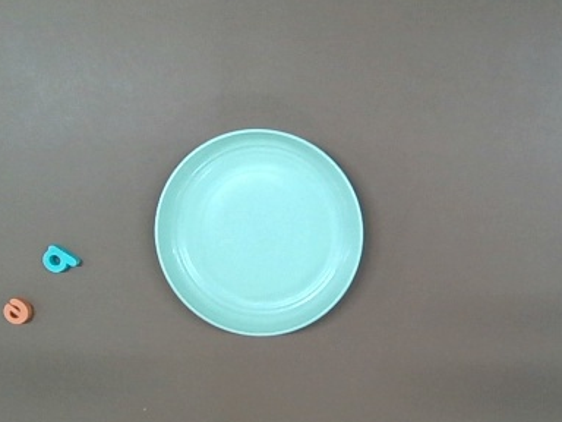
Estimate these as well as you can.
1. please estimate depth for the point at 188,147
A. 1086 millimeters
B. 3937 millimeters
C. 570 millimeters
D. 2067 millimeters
C
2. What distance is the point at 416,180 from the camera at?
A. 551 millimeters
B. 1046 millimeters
A
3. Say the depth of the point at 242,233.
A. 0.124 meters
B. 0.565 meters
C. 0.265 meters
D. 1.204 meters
B
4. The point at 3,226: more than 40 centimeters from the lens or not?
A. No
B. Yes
B
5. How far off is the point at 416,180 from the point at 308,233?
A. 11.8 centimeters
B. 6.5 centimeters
A
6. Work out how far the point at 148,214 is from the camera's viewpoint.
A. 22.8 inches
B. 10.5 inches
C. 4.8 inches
A
